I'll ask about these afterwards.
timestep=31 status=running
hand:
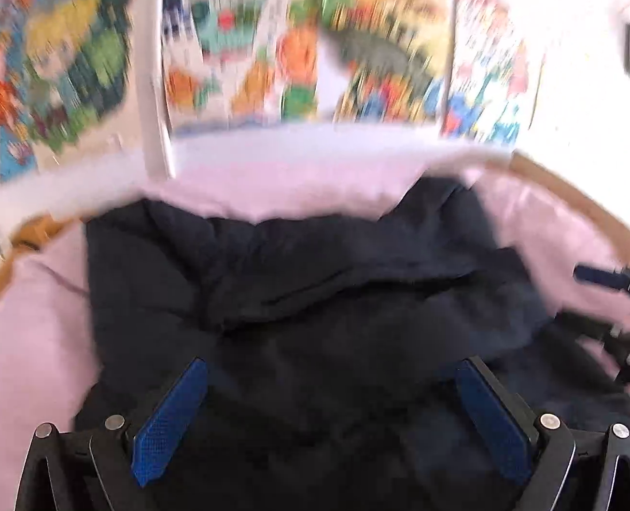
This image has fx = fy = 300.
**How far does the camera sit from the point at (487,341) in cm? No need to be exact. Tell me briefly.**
Roughly 21 centimeters from the viewpoint.

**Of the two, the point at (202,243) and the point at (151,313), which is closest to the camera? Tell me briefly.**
Going with the point at (151,313).

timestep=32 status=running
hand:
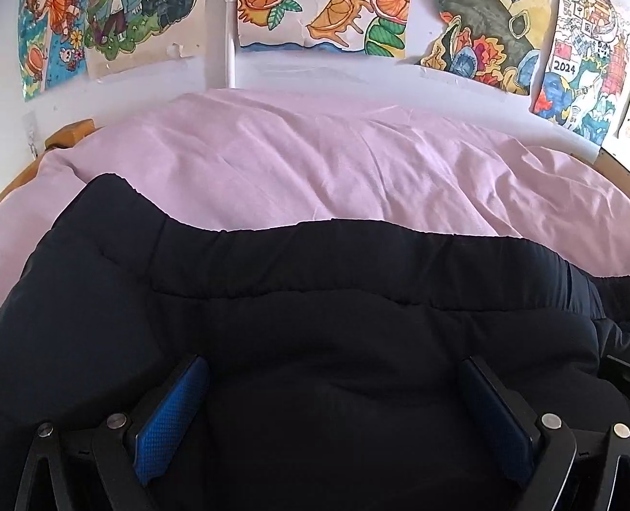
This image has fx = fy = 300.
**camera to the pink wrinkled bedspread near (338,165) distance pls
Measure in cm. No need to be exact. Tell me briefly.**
I'd estimate 28 centimeters.

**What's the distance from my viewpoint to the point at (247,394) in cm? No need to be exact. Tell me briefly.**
Somewhere near 10 centimeters.

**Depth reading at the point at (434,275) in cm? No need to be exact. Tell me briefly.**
I'd estimate 13 centimeters.

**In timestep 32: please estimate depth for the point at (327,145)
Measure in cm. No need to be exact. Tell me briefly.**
Somewhere near 28 centimeters.

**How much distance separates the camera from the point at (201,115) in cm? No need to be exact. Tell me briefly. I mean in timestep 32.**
The camera is 29 centimeters from the point at (201,115).

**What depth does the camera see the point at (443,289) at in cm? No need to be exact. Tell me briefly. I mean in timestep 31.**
The camera is 25 centimeters from the point at (443,289).

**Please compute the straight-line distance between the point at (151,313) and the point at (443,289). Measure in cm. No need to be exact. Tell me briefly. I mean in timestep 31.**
~26 centimeters

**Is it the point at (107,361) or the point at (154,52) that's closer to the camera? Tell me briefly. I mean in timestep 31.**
The closer one is the point at (107,361).

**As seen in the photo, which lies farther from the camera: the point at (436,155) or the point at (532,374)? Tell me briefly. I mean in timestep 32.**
The point at (436,155) is more distant.

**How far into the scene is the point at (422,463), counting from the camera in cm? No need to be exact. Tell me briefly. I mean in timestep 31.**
It's 16 centimeters away.

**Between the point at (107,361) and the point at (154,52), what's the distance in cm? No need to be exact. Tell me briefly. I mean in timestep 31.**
~46 centimeters

